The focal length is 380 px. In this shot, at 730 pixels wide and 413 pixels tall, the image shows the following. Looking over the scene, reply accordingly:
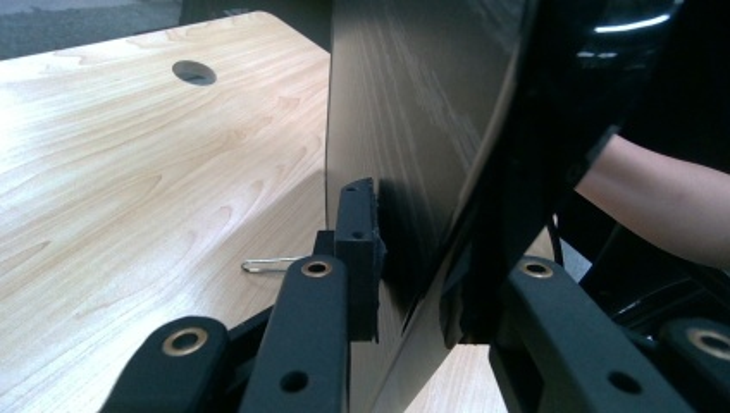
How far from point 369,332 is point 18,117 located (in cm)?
38.0

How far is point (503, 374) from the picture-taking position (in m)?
0.07

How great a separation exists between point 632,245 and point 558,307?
0.52 metres

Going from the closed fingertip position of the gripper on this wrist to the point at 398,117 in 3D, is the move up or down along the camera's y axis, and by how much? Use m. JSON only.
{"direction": "up", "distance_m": 0.024}

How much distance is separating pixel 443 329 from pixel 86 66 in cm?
46.0

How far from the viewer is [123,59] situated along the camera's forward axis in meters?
0.41

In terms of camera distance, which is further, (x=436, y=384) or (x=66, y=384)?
(x=436, y=384)

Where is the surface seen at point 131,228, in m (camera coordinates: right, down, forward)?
(-0.182, 0.017, 0.290)

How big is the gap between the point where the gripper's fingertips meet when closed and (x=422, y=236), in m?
0.04

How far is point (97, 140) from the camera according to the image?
32.8 cm

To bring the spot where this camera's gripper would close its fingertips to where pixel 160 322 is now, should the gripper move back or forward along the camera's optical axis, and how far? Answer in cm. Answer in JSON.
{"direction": "forward", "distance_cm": 14.4}

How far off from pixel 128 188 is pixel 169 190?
1.22 inches

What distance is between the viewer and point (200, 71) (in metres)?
0.45

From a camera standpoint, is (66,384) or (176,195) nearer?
(66,384)

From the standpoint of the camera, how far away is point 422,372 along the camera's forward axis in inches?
3.60

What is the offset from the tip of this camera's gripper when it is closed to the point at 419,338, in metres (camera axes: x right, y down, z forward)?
(0.002, 0.027, -0.030)

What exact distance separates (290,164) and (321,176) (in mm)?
37

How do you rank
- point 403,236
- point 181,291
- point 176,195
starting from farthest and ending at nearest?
1. point 176,195
2. point 181,291
3. point 403,236

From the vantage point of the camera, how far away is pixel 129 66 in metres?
0.41

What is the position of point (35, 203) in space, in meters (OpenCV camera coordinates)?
(-0.241, -0.002, 0.271)

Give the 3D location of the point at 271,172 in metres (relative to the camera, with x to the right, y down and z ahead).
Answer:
(-0.098, -0.036, 0.391)

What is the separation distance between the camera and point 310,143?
0.45 meters

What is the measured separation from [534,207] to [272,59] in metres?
0.55

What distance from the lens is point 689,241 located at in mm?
401

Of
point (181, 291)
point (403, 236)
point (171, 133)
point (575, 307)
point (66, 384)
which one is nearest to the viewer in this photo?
point (575, 307)

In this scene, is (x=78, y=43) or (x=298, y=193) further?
(x=78, y=43)

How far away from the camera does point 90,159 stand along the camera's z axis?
0.31 m
